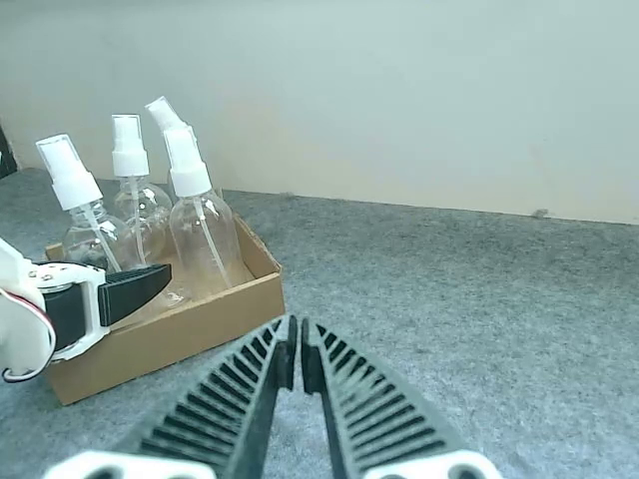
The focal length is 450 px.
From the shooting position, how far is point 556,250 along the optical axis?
1.242ft

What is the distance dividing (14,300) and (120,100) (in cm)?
41.0

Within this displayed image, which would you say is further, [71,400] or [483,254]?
[483,254]

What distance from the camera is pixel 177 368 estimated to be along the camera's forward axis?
0.298 metres

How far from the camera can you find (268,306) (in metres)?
0.316

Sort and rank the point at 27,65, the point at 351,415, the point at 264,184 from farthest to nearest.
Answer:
the point at 27,65, the point at 264,184, the point at 351,415

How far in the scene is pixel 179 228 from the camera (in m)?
0.298

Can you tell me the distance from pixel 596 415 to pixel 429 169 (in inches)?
10.60

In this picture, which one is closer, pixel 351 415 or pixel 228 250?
pixel 351 415

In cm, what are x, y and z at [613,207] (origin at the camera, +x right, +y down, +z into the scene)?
(25.4, -3.0, 40.5)

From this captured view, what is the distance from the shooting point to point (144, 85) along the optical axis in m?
0.525

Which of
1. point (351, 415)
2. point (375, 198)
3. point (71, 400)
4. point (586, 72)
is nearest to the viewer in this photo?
point (351, 415)

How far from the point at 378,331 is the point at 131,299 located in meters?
0.160

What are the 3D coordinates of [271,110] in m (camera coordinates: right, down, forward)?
(-0.064, -0.139, 0.482)

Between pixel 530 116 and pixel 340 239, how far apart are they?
0.199 metres

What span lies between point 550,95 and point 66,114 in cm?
57.5

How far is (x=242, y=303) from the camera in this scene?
0.304 m

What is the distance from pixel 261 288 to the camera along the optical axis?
305 millimetres

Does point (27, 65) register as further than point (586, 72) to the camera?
Yes

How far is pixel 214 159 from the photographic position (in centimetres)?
54.2

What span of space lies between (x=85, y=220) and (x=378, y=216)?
273 mm

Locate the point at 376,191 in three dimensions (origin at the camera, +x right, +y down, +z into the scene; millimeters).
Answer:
(50, -53, 484)

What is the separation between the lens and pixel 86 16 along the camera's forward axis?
0.507m
